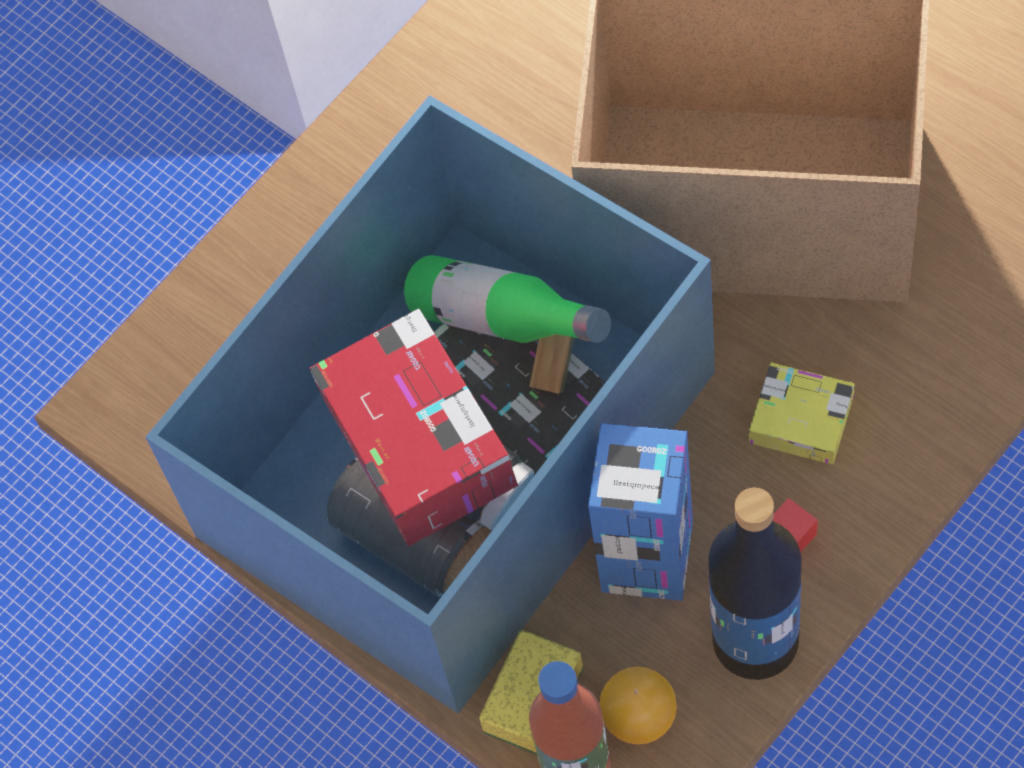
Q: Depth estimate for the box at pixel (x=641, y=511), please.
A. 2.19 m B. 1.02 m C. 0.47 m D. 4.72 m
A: A
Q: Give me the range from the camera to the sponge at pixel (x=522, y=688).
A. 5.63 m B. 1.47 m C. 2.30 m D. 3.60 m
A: C
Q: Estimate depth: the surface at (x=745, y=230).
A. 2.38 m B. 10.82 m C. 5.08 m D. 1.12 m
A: A
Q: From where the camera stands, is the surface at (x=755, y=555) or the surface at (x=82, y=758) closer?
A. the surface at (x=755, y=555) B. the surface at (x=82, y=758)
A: A
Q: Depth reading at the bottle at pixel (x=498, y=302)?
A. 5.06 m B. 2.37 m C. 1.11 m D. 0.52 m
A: B
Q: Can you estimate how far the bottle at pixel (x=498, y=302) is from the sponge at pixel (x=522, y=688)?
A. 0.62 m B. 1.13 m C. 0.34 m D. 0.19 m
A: C
